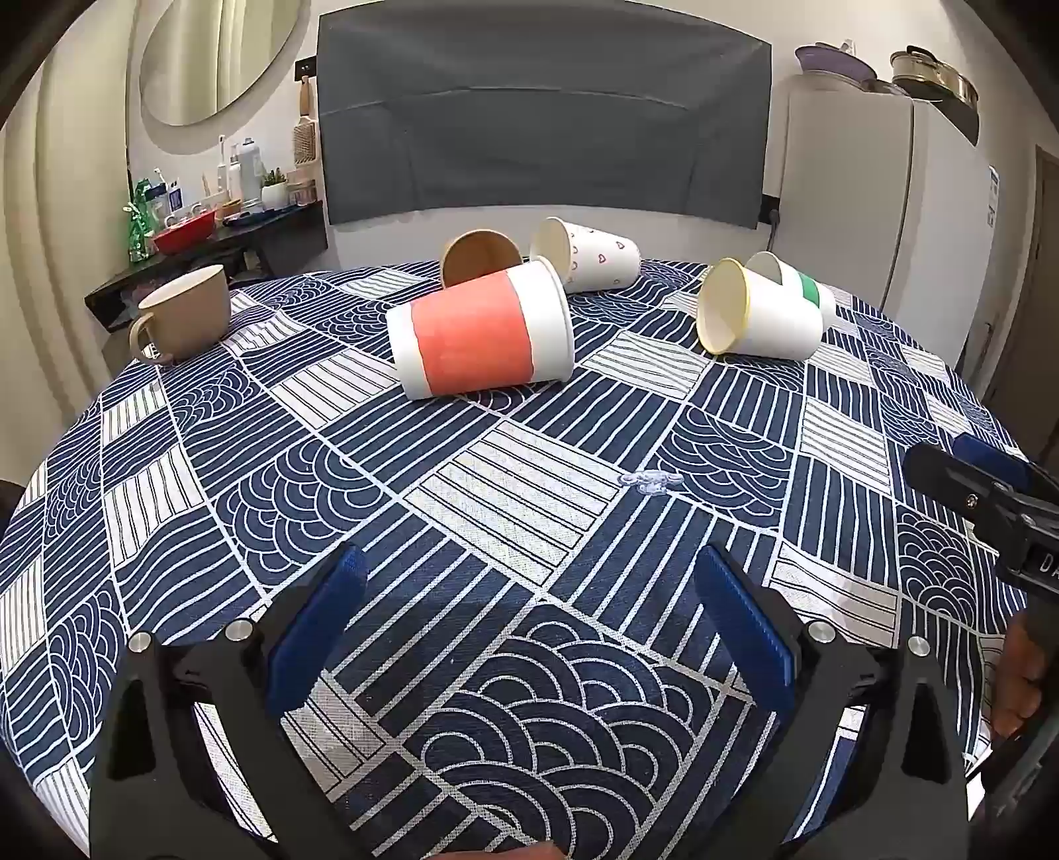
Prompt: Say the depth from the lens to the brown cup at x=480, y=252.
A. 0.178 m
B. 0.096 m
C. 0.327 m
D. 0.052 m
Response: C

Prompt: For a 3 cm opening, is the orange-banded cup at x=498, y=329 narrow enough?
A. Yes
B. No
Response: B

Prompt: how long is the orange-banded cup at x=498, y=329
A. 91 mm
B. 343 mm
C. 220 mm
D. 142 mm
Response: A

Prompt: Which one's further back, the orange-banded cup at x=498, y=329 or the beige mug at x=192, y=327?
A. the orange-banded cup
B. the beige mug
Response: B

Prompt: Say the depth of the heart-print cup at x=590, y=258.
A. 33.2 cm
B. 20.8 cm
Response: A

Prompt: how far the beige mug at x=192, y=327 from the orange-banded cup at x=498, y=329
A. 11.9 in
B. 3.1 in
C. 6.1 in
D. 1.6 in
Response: A

